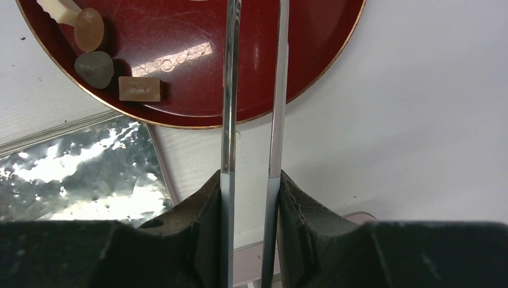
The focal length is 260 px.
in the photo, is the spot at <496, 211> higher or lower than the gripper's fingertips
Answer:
lower
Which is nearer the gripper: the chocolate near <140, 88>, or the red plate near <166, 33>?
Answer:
the chocolate
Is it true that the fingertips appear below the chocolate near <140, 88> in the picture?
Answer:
yes
